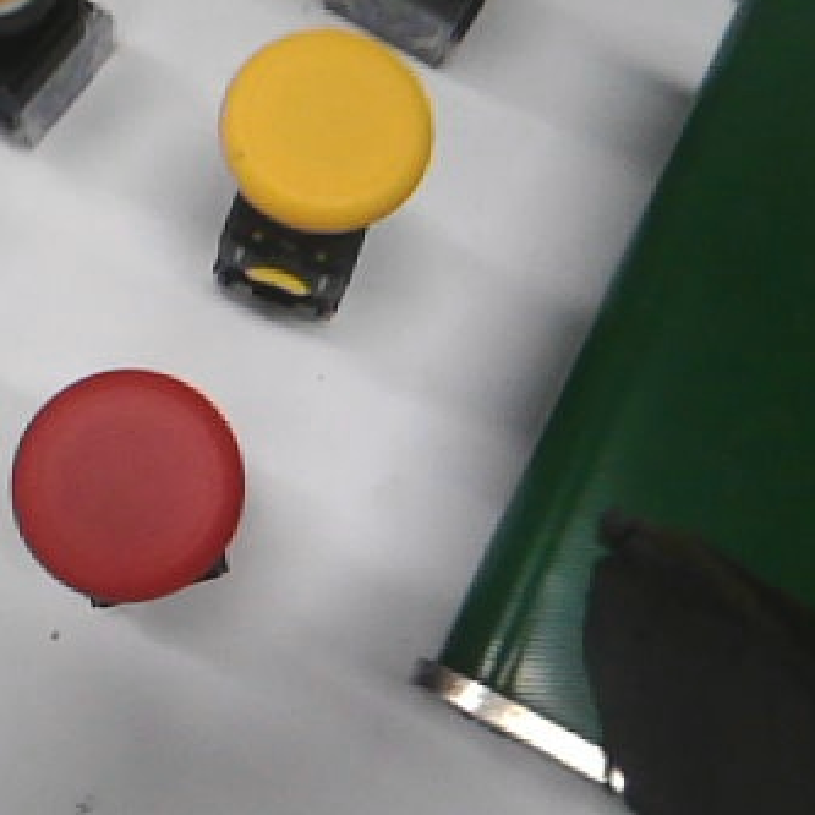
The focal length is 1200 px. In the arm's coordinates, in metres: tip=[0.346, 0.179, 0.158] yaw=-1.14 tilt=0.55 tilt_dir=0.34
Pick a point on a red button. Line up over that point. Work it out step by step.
Red button: at (126, 488)
Going straight down, the gripper lands at: (173, 623)
Error right in the image ≈ -0.011 m
Error up in the image ≈ 0.024 m
Image right, in the arm's axes = (cos(yaw), sin(yaw)) = (cos(-1.14), sin(-1.14)) = (0.418, -0.909)
Image up, in the arm's axes = (-sin(yaw), cos(yaw)) = (0.909, 0.418)
Move = error right · image right + error up · image up = -0.011 · (0.418, -0.909) + 0.024 · (0.909, 0.418) = (0.017, 0.020) m
Target = tip + move = (0.346, 0.179) + (0.017, 0.020) = (0.363, 0.199) m
Length of the move = √(0.017² + 0.020²) = 0.026 m
Lined up to begin with (within 0.02 m)? 0.026 ≥ 0.02, so no
